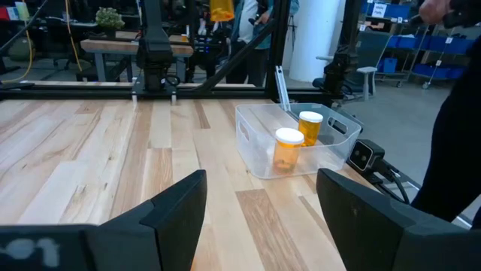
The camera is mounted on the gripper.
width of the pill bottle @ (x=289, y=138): 3.7 cm.
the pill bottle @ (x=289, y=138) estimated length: 7.5 cm.
